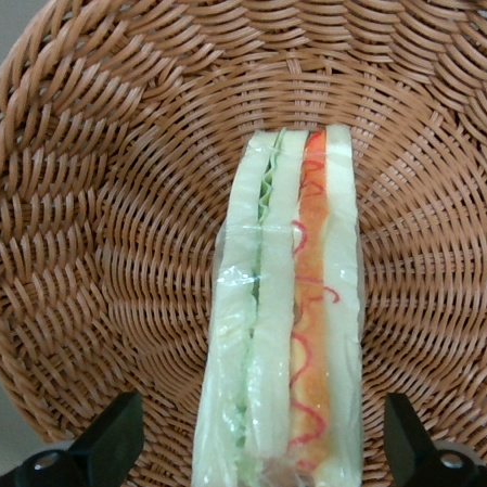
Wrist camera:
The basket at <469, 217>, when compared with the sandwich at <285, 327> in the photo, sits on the right.
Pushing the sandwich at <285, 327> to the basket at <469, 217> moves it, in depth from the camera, farther
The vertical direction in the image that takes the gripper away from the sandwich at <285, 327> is down.
